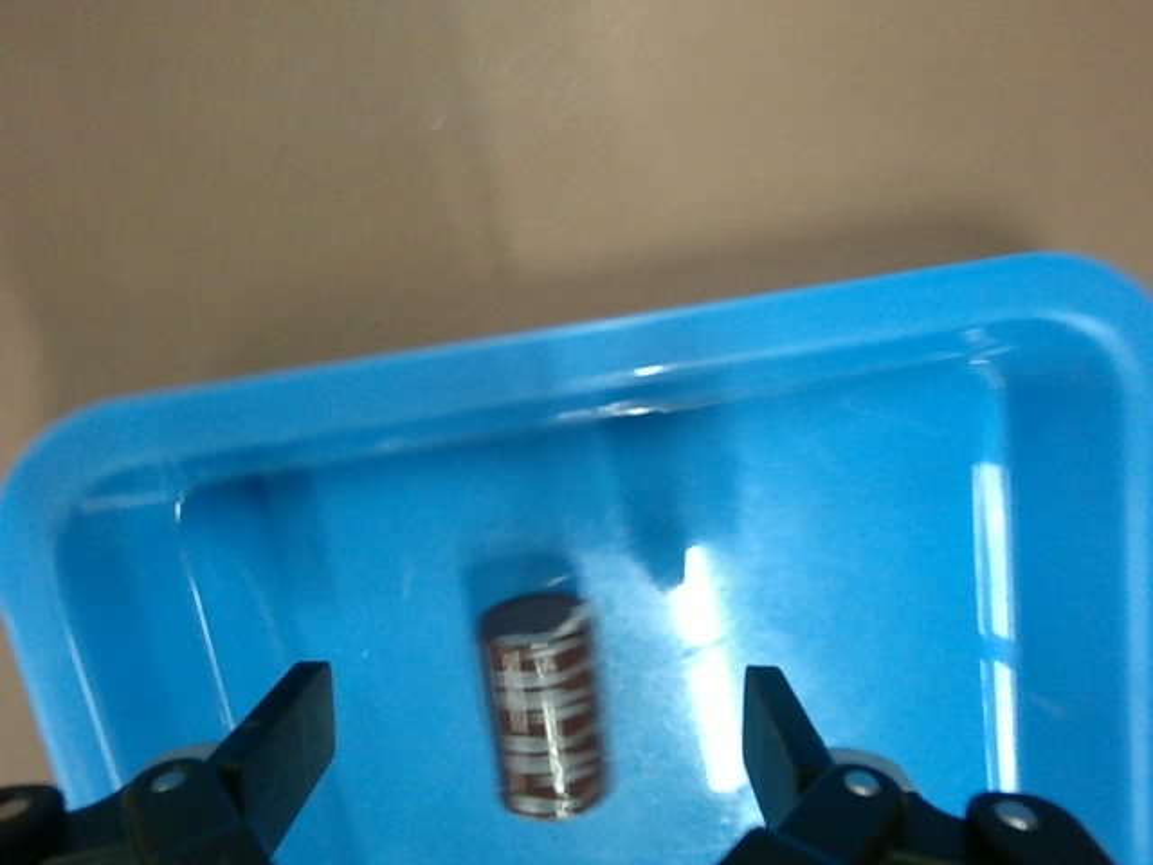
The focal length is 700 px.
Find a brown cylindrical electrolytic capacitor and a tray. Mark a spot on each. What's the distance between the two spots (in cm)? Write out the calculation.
Brown cylindrical electrolytic capacitor: pixel (537, 635), depth ≈ 15.2 cm
Tray: pixel (874, 487), depth ≈ 18.1 cm
Gap in the image plane ≈ 9.1 cm
Depth gap = 18.1 - 15.2 = 2.9 cm
Total distance = √(gap in the image plane² + depth gap²) = √(9.1² + 2.9²) = 9.6 cm
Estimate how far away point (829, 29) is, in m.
0.162
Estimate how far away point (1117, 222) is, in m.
0.175
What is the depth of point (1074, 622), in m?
0.178
